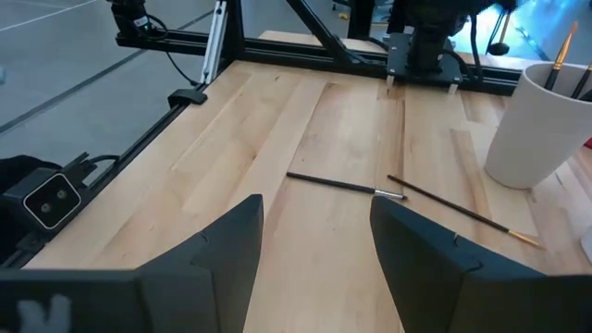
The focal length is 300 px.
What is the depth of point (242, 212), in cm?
9.0
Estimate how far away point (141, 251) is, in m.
0.285
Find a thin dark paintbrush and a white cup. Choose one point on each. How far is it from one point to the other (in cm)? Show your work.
Thin dark paintbrush: pixel (461, 209), depth ≈ 32.3 cm
White cup: pixel (543, 132), depth ≈ 29.1 cm
Gap in the image plane ≈ 10.2 cm
Depth gap = 32.3 - 29.1 = 3.2 cm
Total distance = √(gap in the image plane² + depth gap²) = √(10.2² + 3.2²) = 10.7 cm
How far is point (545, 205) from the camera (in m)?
0.331
